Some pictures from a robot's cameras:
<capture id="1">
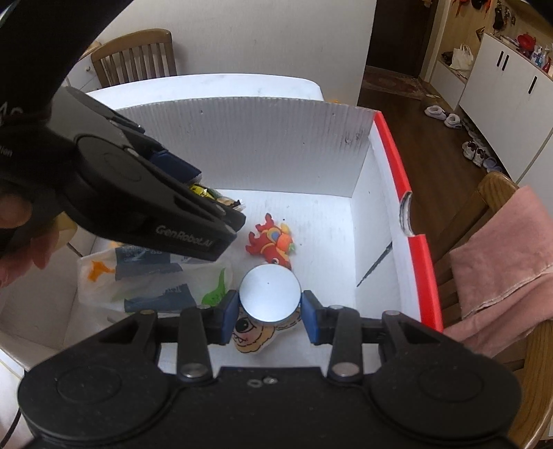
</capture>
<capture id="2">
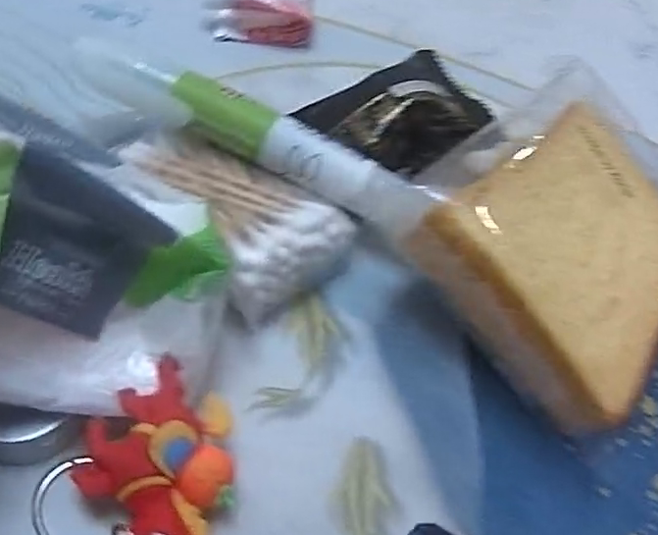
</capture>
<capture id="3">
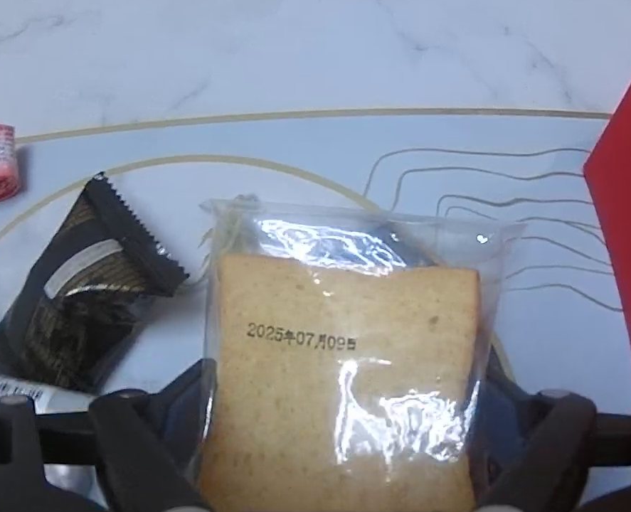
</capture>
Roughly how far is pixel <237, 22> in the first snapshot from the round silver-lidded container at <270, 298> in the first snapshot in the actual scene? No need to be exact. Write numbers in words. One hundred fifteen centimetres
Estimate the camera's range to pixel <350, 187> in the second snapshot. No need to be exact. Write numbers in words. Twenty-three centimetres
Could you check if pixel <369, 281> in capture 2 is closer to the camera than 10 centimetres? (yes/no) No
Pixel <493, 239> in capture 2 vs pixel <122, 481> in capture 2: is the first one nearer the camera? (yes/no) No
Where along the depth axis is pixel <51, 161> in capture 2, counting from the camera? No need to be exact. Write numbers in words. Fifteen centimetres
